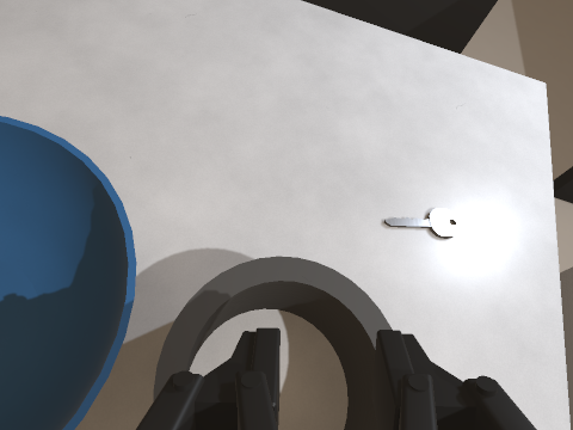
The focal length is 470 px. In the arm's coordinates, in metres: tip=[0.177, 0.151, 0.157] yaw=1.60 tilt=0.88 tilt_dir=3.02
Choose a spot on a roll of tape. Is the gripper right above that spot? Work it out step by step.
Roll of tape: at (295, 296)
Where the gripper would land, going straight down: (268, 398)
Offset right in the picture ~ 0.006 m
Offset up in the picture ~ 0.039 m
Picture right, in the arm's axes = (cos(yaw), sin(yaw)) = (cos(1.60), sin(1.60)) = (-0.029, 1.000)
Picture up, in the arm's axes = (-sin(yaw), cos(yaw)) = (-1.000, -0.029)
Move = offset right * picture right + offset up * picture up = 0.006 * (-0.029, 1.000) + 0.039 * (-1.000, -0.029) = (-0.039, 0.005) m
Goal = tip + move = (0.177, 0.151) + (-0.039, 0.005) = (0.138, 0.156) m
Length of the move = sqrt((-0.039)**2 + 0.005**2) = 0.039 m
Lined up (within 0.02 m)? 0.039 >= 0.02, so no
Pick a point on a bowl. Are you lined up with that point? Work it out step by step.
Bowl: at (12, 277)
Where the gripper would land, going straight down: (268, 398)
Offset right in the picture ~ -0.123 m
Offset up in the picture ~ 0.045 m
Picture right, in the arm's axes = (cos(yaw), sin(yaw)) = (cos(1.60), sin(1.60)) = (-0.029, 1.000)
Picture up, in the arm's axes = (-sin(yaw), cos(yaw)) = (-1.000, -0.029)
Move = offset right * picture right + offset up * picture up = -0.123 * (-0.029, 1.000) + 0.045 * (-1.000, -0.029) = (-0.041, -0.124) m
Goal = tip + move = (0.177, 0.151) + (-0.041, -0.124) = (0.136, 0.027) m
Length of the move = sqrt((-0.041)**2 + (-0.124)**2) = 0.131 m
Lined up (within 0.02 m)? 0.131 >= 0.02, so no
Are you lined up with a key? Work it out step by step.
Key: at (432, 222)
Where the gripper would land, going straight down: (268, 398)
Offset right in the picture ~ 0.094 m
Offset up in the picture ~ 0.095 m
Picture right, in the arm's axes = (cos(yaw), sin(yaw)) = (cos(1.60), sin(1.60)) = (-0.029, 1.000)
Picture up, in the arm's axes = (-sin(yaw), cos(yaw)) = (-1.000, -0.029)
Move = offset right * picture right + offset up * picture up = 0.094 * (-0.029, 1.000) + 0.095 * (-1.000, -0.029) = (-0.098, 0.091) m
Goal = tip + move = (0.177, 0.151) + (-0.098, 0.091) = (0.079, 0.242) m
Length of the move = sqrt((-0.098)**2 + 0.091**2) = 0.134 m
Lined up (within 0.02 m)? 0.134 >= 0.02, so no
